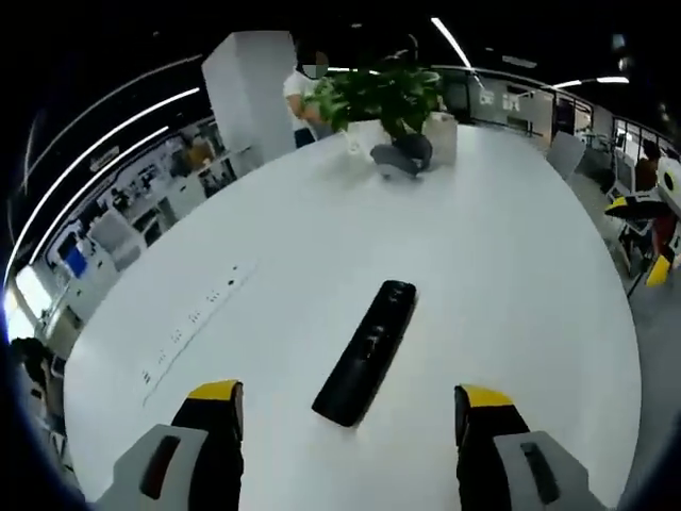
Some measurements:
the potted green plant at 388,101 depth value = 41.1 centimetres
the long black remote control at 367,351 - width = 4.2 centimetres
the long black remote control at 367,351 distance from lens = 18.8 centimetres
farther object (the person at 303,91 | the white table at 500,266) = the person
